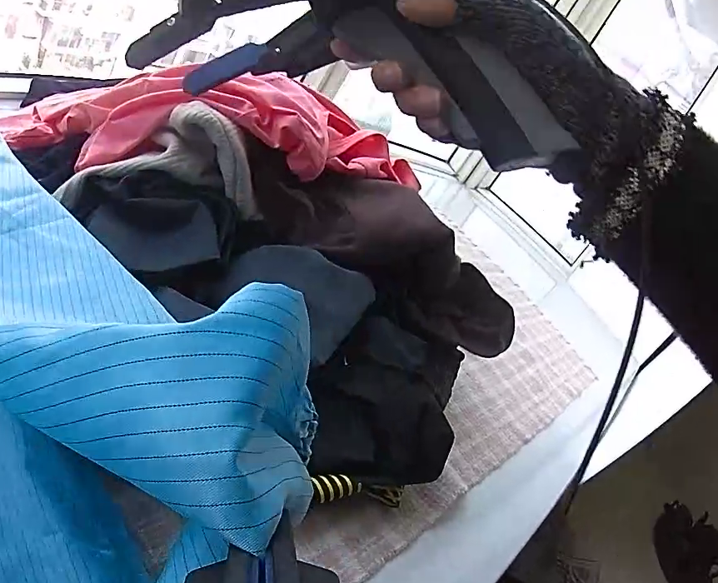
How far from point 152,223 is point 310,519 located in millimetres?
231

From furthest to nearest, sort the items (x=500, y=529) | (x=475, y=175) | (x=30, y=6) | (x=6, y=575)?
(x=475, y=175), (x=30, y=6), (x=500, y=529), (x=6, y=575)

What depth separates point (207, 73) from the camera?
30.3cm

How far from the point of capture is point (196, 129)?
0.369m

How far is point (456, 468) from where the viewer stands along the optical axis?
42.9cm

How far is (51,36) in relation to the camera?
565 millimetres

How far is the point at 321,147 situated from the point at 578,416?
0.511 metres

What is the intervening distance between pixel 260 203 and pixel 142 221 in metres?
0.095

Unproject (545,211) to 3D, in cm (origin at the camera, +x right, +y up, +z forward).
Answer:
(57.7, 25.8, 150.2)

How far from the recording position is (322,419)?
0.334 meters

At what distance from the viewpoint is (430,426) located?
14.54 inches

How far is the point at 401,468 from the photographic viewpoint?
35.4cm

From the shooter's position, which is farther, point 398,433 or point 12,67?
point 12,67

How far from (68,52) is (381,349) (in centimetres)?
62.0

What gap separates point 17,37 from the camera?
528mm

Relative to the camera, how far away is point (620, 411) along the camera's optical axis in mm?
788

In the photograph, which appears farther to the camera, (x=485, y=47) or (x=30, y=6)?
(x=30, y=6)

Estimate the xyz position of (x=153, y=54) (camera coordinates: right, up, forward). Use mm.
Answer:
(-107, 139, 253)

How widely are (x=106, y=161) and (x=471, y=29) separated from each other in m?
0.290

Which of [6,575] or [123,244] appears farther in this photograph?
[123,244]

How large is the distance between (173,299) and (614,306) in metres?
1.320

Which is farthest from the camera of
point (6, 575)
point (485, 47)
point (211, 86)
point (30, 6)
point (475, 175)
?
point (475, 175)

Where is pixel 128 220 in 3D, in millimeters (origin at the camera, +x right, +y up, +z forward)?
(-160, 55, 338)
